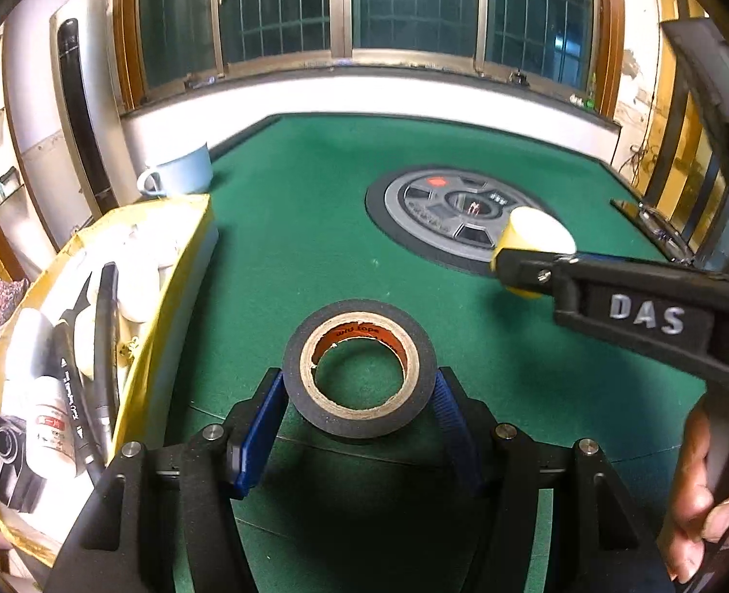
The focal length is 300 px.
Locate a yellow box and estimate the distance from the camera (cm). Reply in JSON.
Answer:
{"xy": [165, 326], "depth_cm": 13.4}

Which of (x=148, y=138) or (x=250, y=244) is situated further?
(x=148, y=138)

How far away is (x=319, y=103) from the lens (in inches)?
43.81

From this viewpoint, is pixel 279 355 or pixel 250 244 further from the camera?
pixel 250 244

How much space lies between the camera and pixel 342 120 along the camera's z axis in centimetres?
56.0

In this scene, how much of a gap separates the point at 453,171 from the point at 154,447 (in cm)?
40.8

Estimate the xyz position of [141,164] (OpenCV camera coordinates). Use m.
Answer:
(-1.380, -0.820, 1.335)

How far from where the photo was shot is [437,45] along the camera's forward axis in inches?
38.06

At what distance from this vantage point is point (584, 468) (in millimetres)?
53

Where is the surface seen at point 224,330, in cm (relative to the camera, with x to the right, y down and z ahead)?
(-9.0, 2.2, 17.6)

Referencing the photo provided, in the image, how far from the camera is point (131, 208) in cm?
20.6

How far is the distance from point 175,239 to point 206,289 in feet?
0.208

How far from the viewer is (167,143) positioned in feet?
4.107

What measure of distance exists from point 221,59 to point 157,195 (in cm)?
136.8

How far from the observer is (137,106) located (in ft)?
3.543

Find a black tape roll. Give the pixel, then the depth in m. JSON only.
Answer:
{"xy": [359, 367], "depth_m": 0.161}

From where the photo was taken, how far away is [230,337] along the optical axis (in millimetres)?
172

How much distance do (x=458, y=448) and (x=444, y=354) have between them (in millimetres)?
90

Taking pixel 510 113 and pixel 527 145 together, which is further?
pixel 510 113
